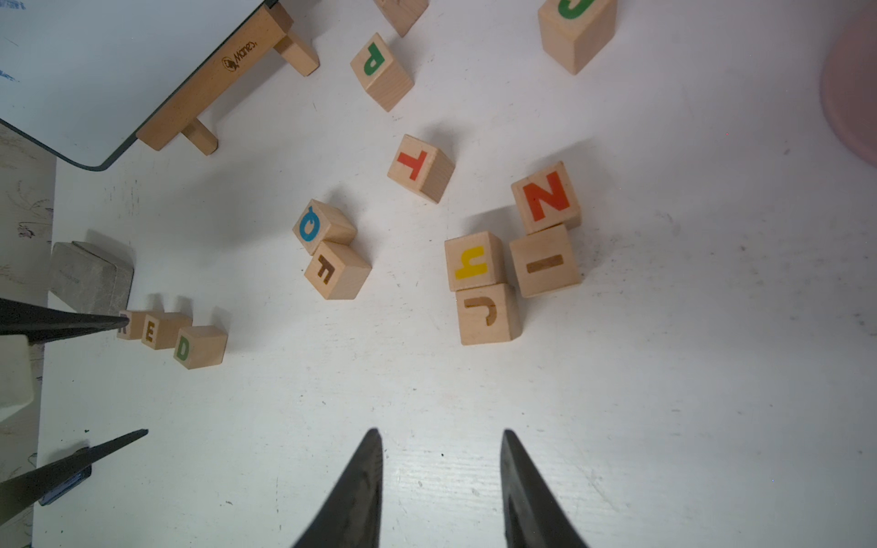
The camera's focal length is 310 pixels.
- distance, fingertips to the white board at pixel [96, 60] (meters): 0.40
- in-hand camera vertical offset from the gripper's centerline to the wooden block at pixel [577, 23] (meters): up: 0.13
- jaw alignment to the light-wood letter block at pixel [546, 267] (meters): right: 0.05 / up: 0.02
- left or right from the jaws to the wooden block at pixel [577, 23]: right
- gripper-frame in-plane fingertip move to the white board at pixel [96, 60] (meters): left: 0.30 / up: 0.12
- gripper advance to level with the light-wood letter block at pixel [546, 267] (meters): 0.08
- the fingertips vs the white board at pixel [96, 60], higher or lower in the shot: lower
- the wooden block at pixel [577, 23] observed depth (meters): 0.16
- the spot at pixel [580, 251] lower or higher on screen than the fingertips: higher
